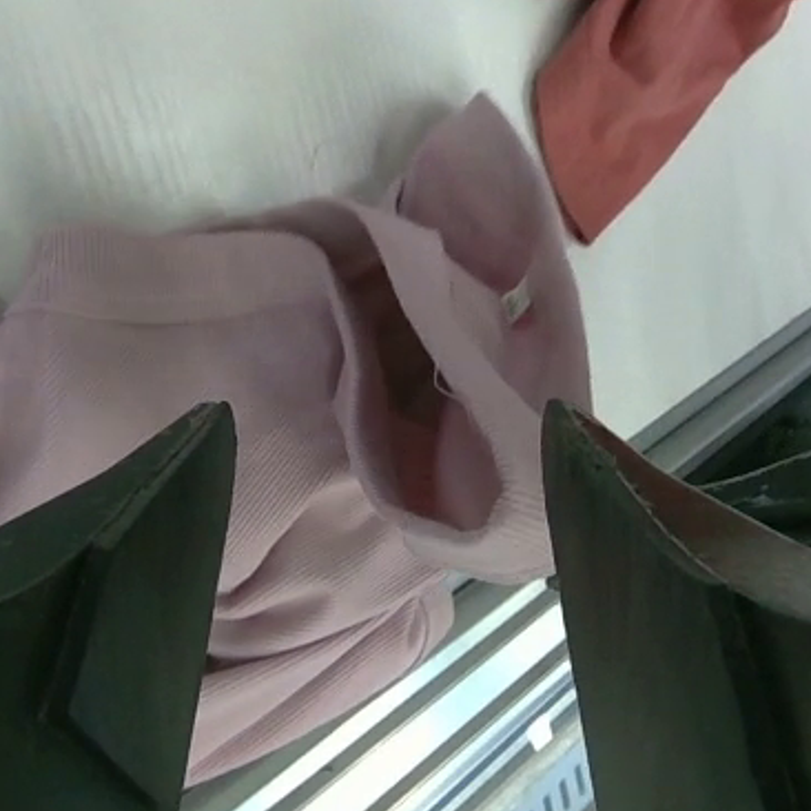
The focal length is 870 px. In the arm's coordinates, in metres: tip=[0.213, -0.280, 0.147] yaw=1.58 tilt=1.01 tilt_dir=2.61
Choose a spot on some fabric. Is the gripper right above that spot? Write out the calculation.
Fabric: at (213, 375)
Going straight down, the gripper lands at: (127, 362)
Gap right in the image ≈ 0.025 m
Gap up in the image ≈ -0.006 m
Image right, in the arm's axes = (cos(yaw), sin(yaw)) = (cos(1.58), sin(1.58)) = (-0.009, 1.000)
Image up, in the arm's axes = (-sin(yaw), cos(yaw)) = (-1.000, -0.009)
Move = gap right × image right + gap up × image up = 0.025 × (-0.009, 1.000) + (-0.006) × (-1.000, -0.009) = (0.006, 0.025) m
New position = tip + move = (0.213, -0.280) + (0.006, 0.025) = (0.219, -0.255) m
Distance to move = √(0.006² + 0.025²) = 0.026 m
Lined up (within 0.02 m)? 0.026 ≥ 0.02, so no
